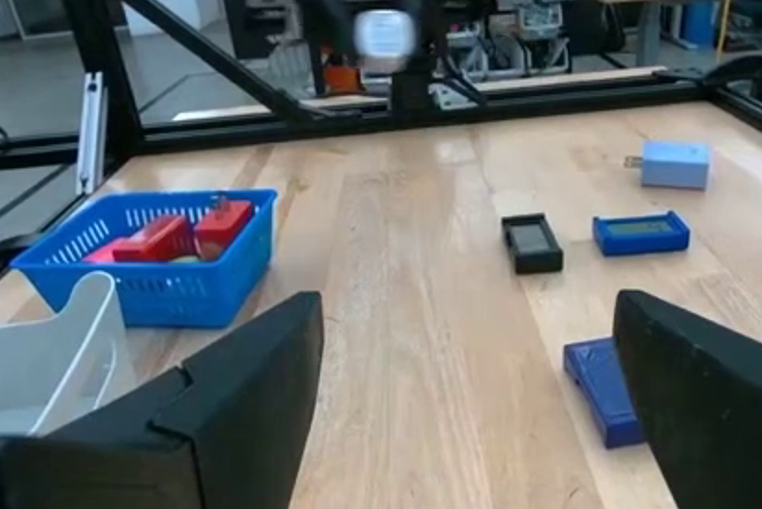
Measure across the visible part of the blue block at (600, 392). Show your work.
Actual span ≈ 5.6 cm
Endpoints: (585, 343), (617, 446)
Apparent span = √((617 − 585)² + (446 − 343)²) = 108 px
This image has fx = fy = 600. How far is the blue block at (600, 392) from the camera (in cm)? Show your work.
Depth = focal length × actual span / apparent span = 600 × 5.6 / 108 = 31.1 cm
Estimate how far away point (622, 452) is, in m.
0.278
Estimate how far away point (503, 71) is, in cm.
233.7
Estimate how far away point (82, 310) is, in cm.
31.7
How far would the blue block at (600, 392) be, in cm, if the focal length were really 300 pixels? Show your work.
Depth = focal length × actual span / apparent span = 300 × 5.6 / 108 = 15.6 cm
